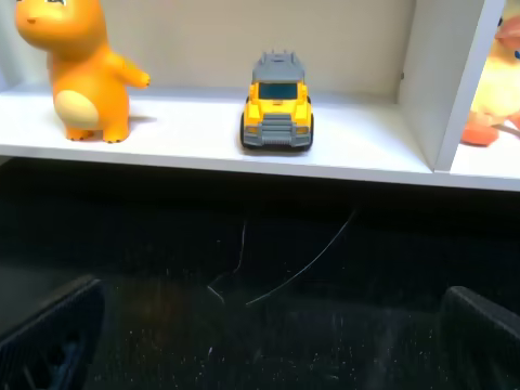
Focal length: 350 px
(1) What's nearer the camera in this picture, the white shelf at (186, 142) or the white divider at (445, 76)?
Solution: The white divider
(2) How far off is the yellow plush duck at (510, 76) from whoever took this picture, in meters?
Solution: Approx. 0.316 m
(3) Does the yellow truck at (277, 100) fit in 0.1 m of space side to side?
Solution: Yes
